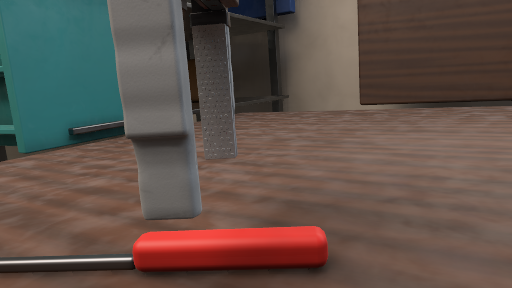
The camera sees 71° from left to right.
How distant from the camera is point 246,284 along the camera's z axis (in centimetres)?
20.3

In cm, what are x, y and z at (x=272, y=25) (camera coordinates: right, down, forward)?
(7.6, -54.5, 164.9)

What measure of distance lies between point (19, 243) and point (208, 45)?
216 millimetres

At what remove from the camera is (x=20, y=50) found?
0.736m

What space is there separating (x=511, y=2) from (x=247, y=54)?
1.272m

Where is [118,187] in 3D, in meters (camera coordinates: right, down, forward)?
(-0.165, 0.052, 0.431)

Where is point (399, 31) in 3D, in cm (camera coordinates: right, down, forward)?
(49.0, -38.4, 122.6)

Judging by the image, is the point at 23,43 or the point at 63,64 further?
the point at 63,64

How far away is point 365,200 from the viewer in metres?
0.324

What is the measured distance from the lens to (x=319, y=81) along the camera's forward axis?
1.862 metres

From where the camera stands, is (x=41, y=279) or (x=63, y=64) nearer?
(x=41, y=279)

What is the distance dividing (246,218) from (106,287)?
123 millimetres

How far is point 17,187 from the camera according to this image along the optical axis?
467mm

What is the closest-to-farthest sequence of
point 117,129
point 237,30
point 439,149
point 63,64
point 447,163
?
1. point 447,163
2. point 439,149
3. point 63,64
4. point 117,129
5. point 237,30

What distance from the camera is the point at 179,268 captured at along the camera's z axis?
0.217 meters

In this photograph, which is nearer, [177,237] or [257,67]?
[177,237]

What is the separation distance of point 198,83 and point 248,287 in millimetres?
144

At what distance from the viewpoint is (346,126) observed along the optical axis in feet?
2.654

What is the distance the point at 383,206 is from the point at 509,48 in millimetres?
1075

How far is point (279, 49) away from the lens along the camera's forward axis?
1.820 meters

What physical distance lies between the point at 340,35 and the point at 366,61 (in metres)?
0.526

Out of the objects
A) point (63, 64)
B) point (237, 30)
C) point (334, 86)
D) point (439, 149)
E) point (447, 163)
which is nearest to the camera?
point (447, 163)

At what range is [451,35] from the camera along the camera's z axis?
1153 mm
